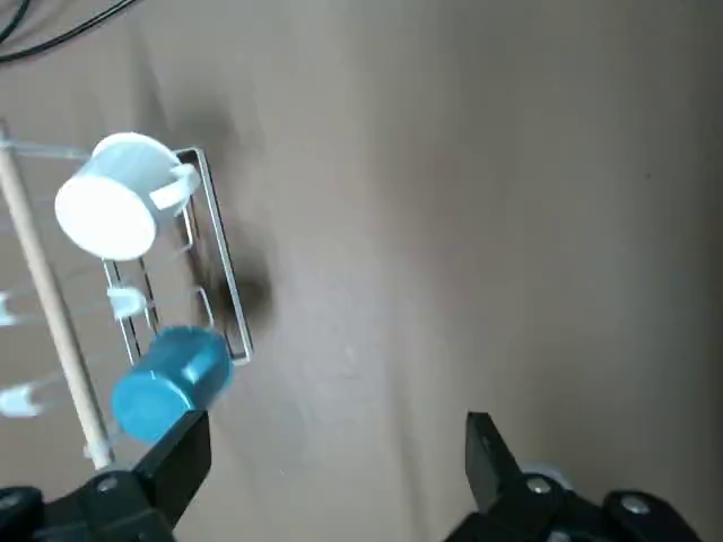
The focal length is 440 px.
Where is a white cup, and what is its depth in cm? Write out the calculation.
Pixel: (133, 185)
Edges: (80, 247), (166, 147)
Size in pixels = sqrt((166 - 80)^2 + (247 - 147)^2) = 132 px
True size ≈ 9.6 cm
Distance = focal length * true size / size in pixels = 440 * 9.6 / 132 = 32.0 cm
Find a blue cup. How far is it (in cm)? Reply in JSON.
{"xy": [184, 369], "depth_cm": 32.3}
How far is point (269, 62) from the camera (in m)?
0.429
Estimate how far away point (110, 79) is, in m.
0.441
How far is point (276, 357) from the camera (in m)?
0.485
